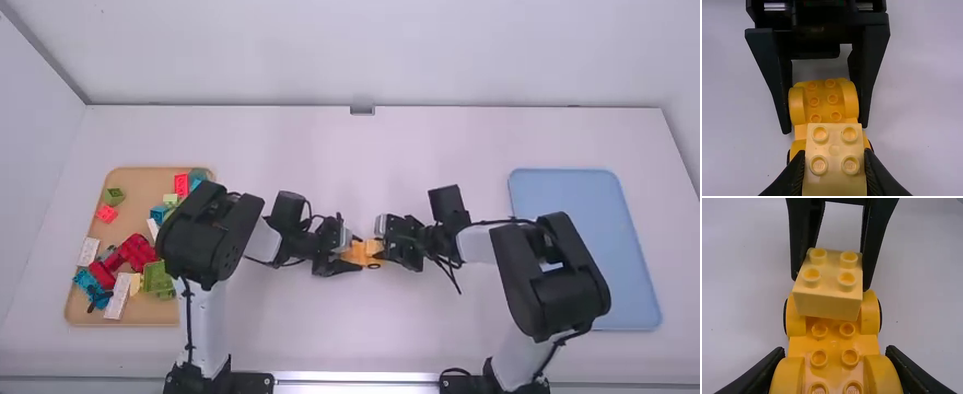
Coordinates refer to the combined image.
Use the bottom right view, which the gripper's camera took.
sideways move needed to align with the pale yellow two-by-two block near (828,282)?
0.4cm left
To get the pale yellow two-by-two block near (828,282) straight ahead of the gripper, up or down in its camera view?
up
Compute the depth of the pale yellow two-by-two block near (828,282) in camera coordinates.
7.8cm
